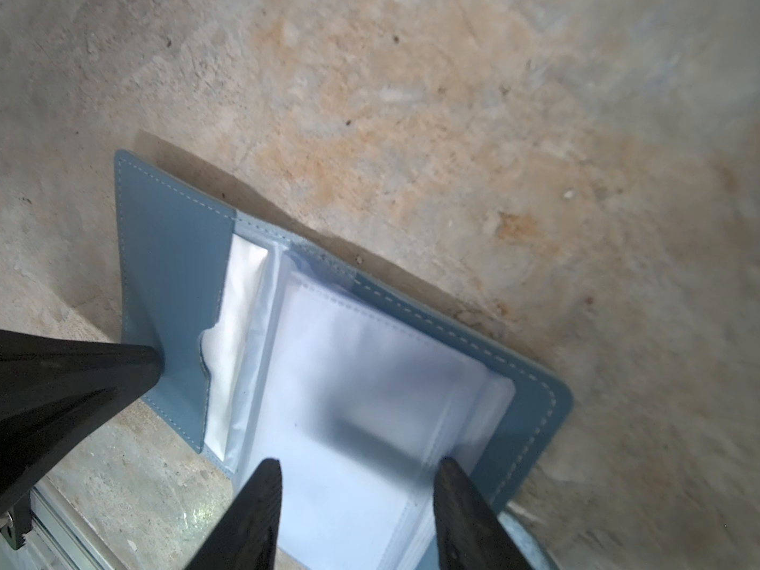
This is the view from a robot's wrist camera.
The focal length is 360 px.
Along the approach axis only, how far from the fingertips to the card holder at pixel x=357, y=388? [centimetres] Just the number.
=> 1.6
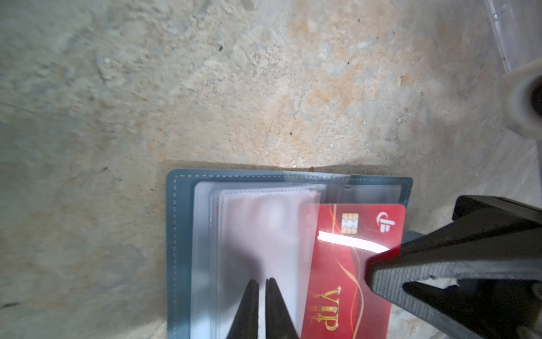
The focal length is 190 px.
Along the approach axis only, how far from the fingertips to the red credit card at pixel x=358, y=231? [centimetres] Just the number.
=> 1.8
